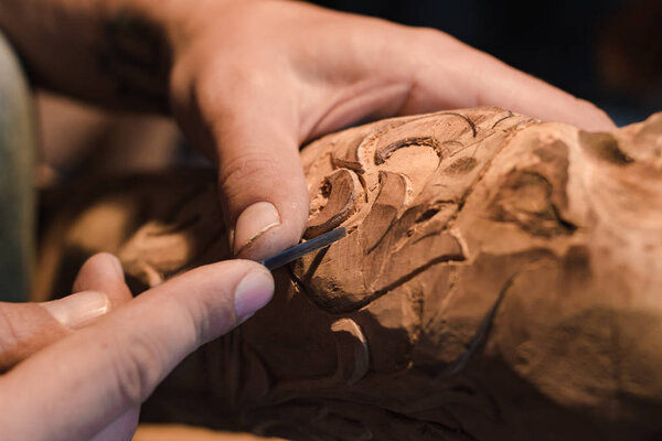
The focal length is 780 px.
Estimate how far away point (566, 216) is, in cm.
20.6
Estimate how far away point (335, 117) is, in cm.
30.3
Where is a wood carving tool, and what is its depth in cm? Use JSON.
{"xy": [303, 248], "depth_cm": 23.7}
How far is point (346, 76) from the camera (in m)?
0.30
